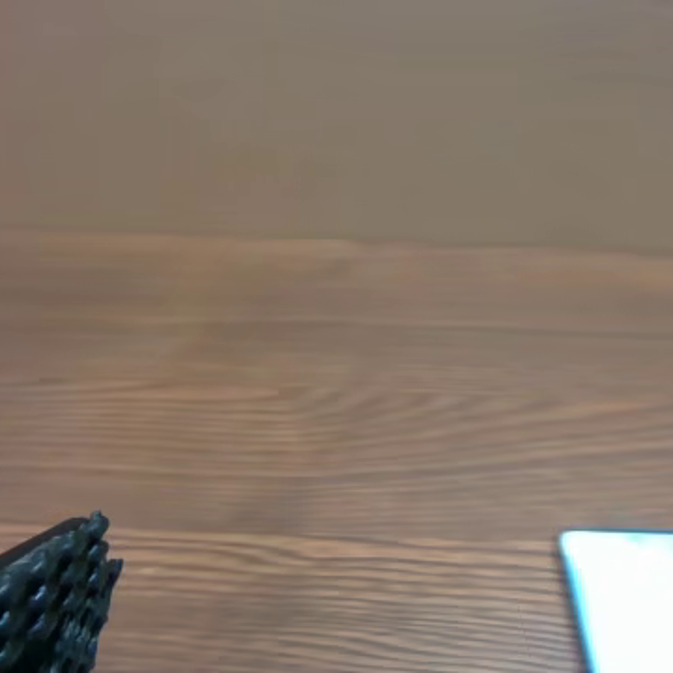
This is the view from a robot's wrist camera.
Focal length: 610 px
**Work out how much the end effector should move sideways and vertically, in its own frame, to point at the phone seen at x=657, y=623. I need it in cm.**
Move the gripper 11 centimetres to the right and 16 centimetres down.

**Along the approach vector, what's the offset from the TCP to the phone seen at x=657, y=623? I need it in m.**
Roughly 0.11 metres ahead of the tips.

